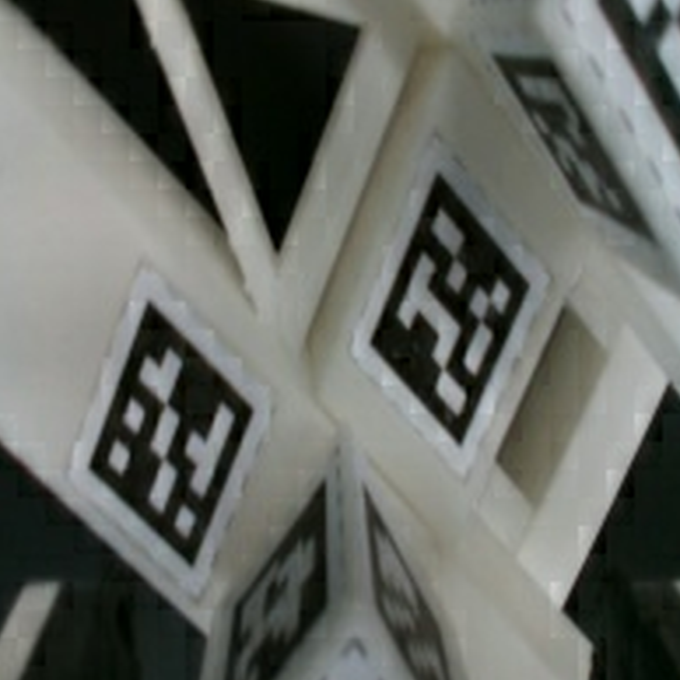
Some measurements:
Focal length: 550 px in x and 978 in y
Q1. How far back from the lens is the spot at pixel [478, 359]? Tell me briefly.
A1. Looks like 96 mm.

Q2. Looking at this photo, what's the depth of the spot at pixel [43, 145]? Tell me briefly.
A2. The spot at pixel [43, 145] sits about 82 mm away.

Q3. What distance separates the spot at pixel [43, 429] from the spot at pixel [373, 324]? Tell me briefly.
A3. That's roughly 55 mm.

Q4. How far away does the spot at pixel [184, 334] sit from the point where this was shot? Tell me briefly.
A4. It's about 90 mm away.

Q5. Compute the depth of the spot at pixel [43, 429] in camera coordinates. Tell me briefly.
A5. Close to 89 mm.

Q6. Check: the spot at pixel [313, 506] nearer than 120 mm to camera? (yes/no)
A6. yes

Q7. Depth estimate for the spot at pixel [373, 324], please. Tell me briefly.
A7. That's 93 mm.

